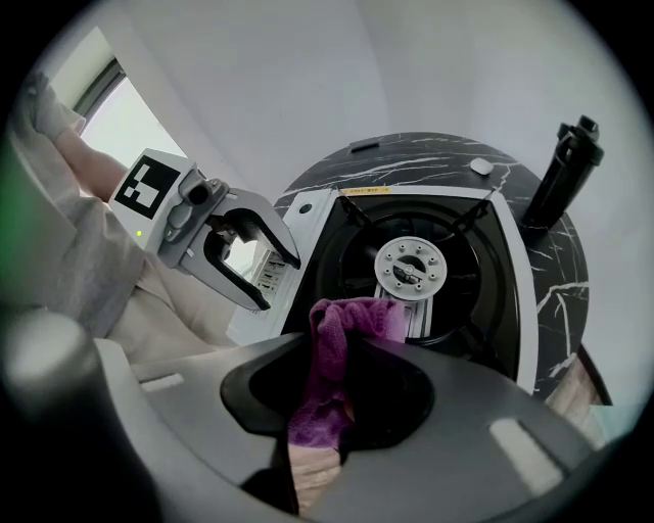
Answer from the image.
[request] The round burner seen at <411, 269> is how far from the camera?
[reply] 14.1 centimeters
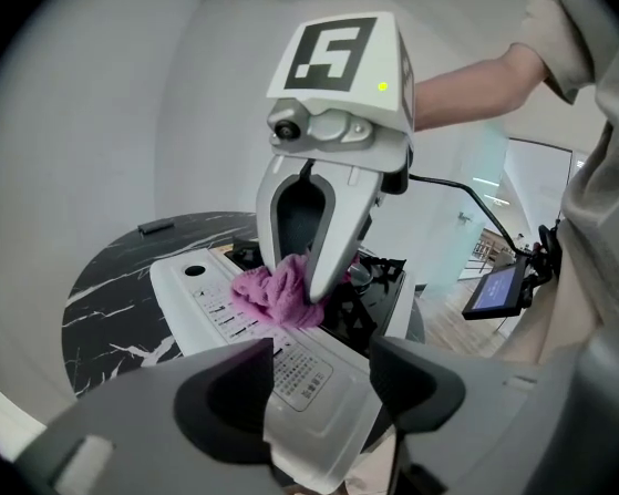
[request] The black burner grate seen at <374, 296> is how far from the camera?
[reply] 19.2 centimeters
